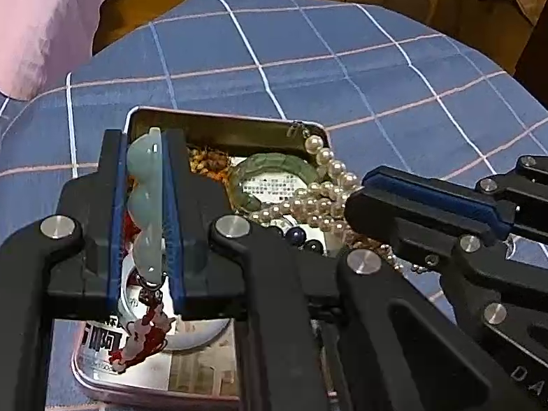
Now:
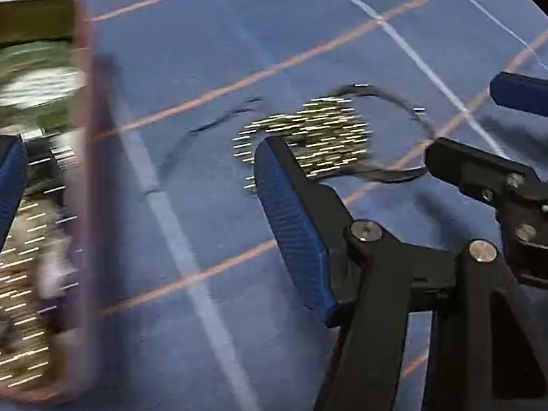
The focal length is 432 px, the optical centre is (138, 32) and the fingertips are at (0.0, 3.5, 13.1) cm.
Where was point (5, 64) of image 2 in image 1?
[249, 166]
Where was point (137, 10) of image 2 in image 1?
[328, 132]
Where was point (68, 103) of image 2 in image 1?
[300, 204]
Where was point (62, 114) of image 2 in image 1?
[302, 211]
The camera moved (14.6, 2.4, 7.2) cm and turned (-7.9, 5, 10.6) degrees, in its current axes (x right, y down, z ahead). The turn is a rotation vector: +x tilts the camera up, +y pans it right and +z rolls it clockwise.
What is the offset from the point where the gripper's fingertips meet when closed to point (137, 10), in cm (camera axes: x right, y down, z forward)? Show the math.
Match in image 1: (328, 132)
Lens distortion: too large to triangulate
Estimated depth: about 29.3 cm
Right of the camera = (x - centre x) * depth / focal length = (137 - 138) * 29.3 / 432 = -0.1 cm
Down from the camera = (y - centre y) * depth / focal length = (10 - 32) * 29.3 / 432 = -1.5 cm
From the fingertips = (right, down, depth) - fingertips = (-0.1, -1.5, 29.3) - (0.0, 3.5, 13.1) = (-0.1, -5.0, 16.2) cm
Between the fingers? no
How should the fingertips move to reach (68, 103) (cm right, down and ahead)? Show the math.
Match in image 1: (300, 204)
Lens distortion: too large to triangulate
Estimated depth: about 21.9 cm
Right of the camera = (x - centre x) * depth / focal length = (68 - 138) * 21.9 / 432 = -3.5 cm
Down from the camera = (y - centre y) * depth / focal length = (103 - 32) * 21.9 / 432 = 3.6 cm
From the fingertips = (right, down, depth) - fingertips = (-3.5, 3.6, 21.9) - (0.0, 3.5, 13.1) = (-3.5, 0.1, 8.8) cm
Between the fingers? no
